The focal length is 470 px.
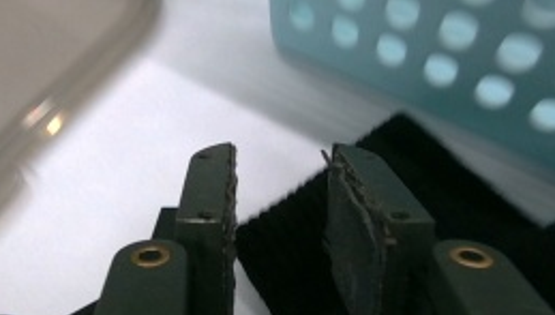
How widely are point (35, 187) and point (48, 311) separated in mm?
40

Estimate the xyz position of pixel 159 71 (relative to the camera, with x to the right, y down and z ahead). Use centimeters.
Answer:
(-4.2, -3.1, 16.3)

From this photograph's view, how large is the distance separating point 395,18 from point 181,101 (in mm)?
73

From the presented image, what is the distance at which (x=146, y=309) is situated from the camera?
2.24 inches

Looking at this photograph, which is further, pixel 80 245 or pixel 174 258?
pixel 80 245

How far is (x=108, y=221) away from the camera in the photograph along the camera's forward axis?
0.133 meters

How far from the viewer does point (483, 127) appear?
14.2 centimetres

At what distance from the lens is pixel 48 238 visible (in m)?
0.130

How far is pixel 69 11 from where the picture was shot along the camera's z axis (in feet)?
0.583

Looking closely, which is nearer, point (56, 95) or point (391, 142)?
point (391, 142)

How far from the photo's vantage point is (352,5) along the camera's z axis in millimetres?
132

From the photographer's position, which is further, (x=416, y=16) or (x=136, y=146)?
(x=136, y=146)

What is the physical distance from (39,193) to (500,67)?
0.442 feet

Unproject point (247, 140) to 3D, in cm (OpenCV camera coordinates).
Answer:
(-1.0, -0.6, 14.9)

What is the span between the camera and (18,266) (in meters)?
0.126

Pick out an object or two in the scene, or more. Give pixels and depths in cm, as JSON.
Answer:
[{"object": "black cloth", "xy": [474, 202], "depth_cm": 11.5}, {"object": "blue basket", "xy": [483, 33], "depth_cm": 11.7}]

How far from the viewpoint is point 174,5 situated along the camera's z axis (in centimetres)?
18.1
